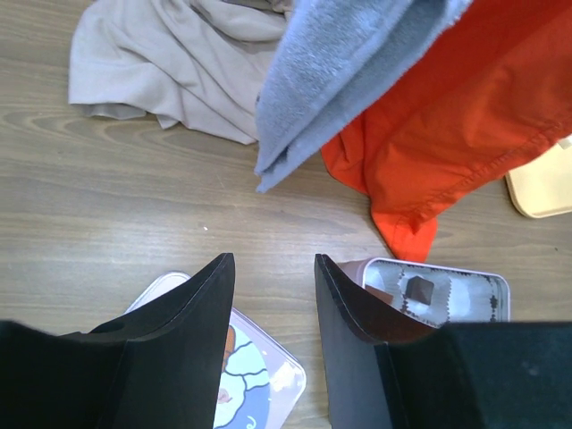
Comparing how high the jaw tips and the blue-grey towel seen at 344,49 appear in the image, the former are lower.
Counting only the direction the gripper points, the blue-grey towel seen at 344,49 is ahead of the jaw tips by 5.8 cm.
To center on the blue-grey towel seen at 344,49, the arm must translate right.
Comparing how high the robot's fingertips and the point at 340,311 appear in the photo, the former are higher.
